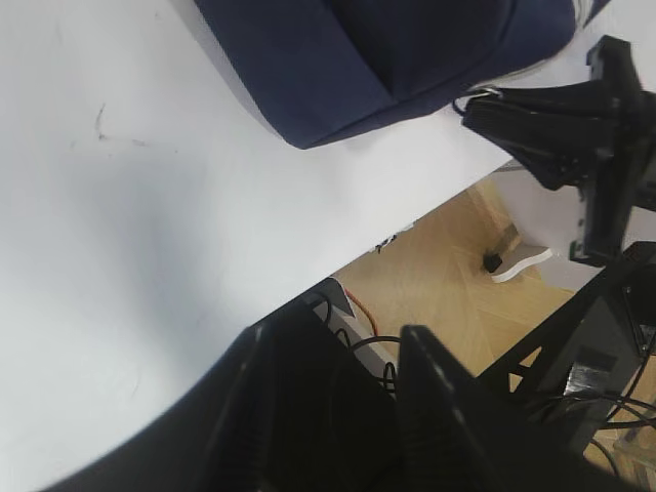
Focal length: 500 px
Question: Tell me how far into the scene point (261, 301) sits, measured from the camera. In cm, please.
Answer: 34.1

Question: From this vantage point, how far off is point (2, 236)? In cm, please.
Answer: 27.0

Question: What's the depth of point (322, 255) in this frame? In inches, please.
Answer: 14.2

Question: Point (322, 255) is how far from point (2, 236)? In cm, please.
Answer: 19.2

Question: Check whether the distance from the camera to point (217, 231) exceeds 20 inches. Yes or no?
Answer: No.

